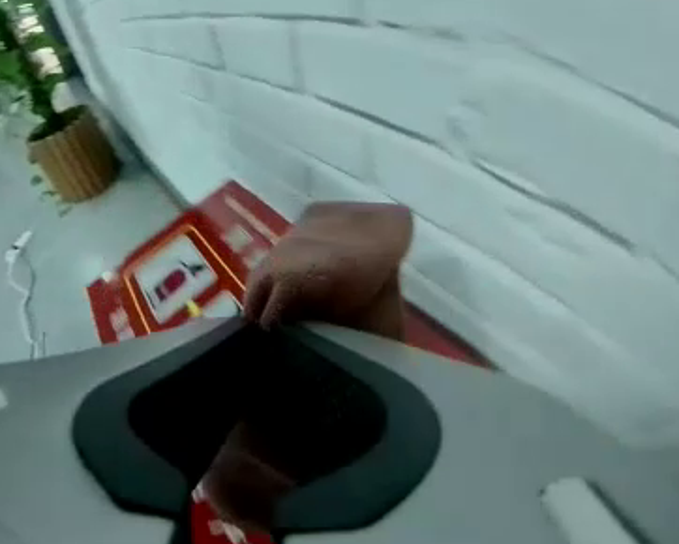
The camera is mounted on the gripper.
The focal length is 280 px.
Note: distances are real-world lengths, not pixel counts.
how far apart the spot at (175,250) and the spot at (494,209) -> ~24.2 cm
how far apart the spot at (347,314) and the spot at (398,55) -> ~13.3 cm
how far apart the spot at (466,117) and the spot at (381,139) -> ~6.1 cm
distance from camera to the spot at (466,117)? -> 13.1 cm.
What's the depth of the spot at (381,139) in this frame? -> Its depth is about 17.8 cm.
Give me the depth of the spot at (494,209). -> Maybe 16.1 cm.
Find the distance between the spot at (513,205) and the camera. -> Approximately 15.1 cm.
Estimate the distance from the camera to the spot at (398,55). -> Approximately 12.5 cm.
